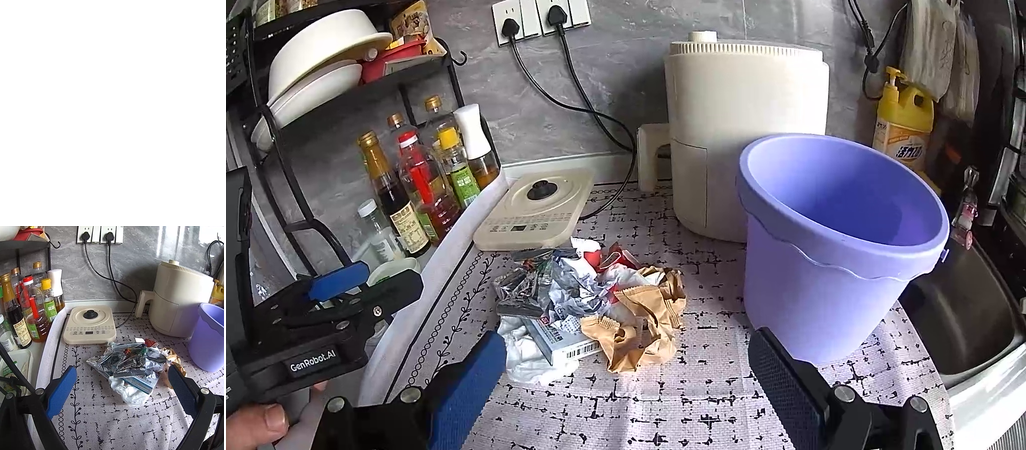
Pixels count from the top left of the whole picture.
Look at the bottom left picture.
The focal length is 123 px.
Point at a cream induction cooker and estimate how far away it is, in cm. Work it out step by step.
Location: (90, 325)
Endpoints: (65, 326), (114, 324)
Apparent size = sqrt((114 - 65)^2 + (326 - 324)^2) = 49 px
Real size: about 17.2 cm
Distance from the camera = focal length * real size / apparent size = 123 * 17.2 / 49 = 43.2 cm
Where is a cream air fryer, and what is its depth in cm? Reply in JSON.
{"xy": [179, 299], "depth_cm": 34.5}
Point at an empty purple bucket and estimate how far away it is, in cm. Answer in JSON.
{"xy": [219, 337], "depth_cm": 23.0}
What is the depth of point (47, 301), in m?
0.364
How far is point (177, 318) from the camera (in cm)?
38.2
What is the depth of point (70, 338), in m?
0.348
